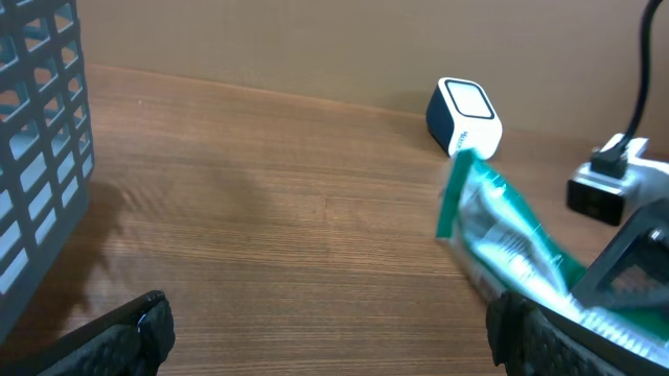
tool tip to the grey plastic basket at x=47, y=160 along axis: 0.143 metres
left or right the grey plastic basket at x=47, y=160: Left
